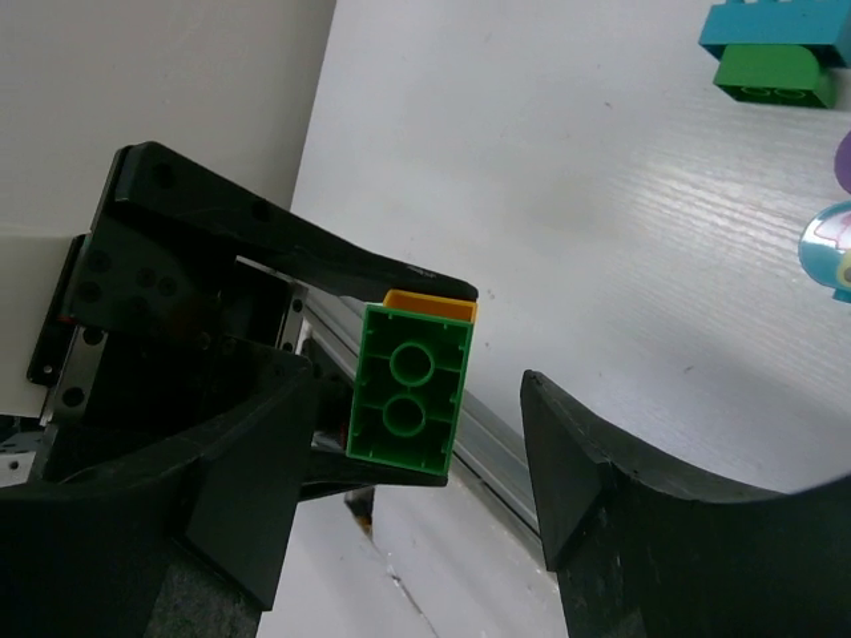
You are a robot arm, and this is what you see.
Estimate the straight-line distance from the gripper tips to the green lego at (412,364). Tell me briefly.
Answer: It measures 0.010 m.
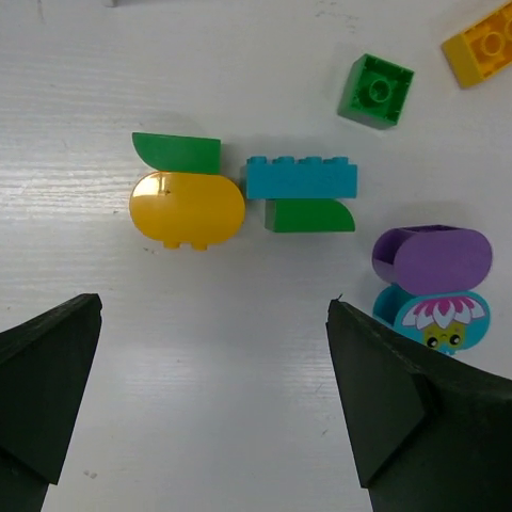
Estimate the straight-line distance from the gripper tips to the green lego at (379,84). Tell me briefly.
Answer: It measures 0.178 m.
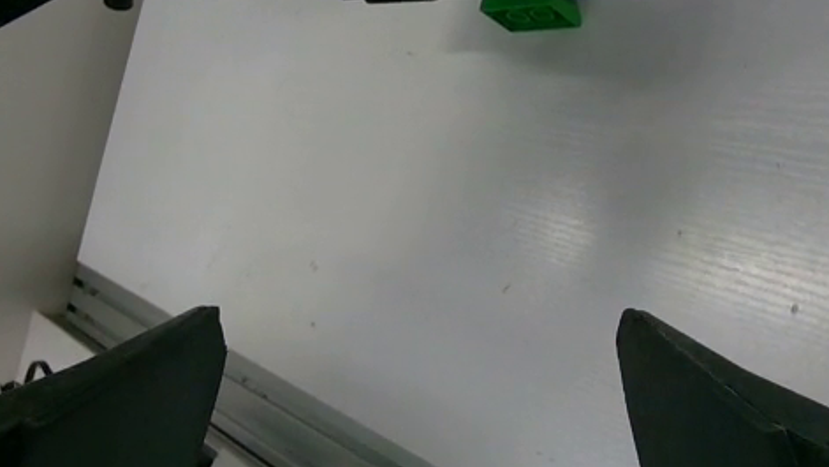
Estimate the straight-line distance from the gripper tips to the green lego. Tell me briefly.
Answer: It measures 0.262 m.
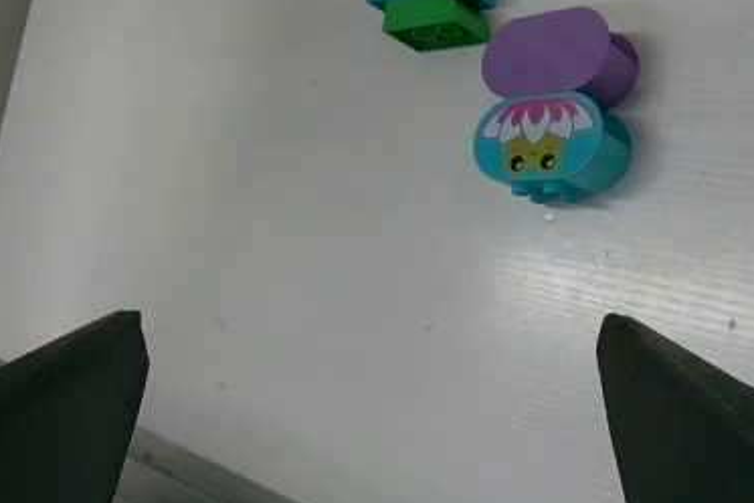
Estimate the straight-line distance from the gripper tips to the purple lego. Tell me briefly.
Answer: It measures 0.227 m.
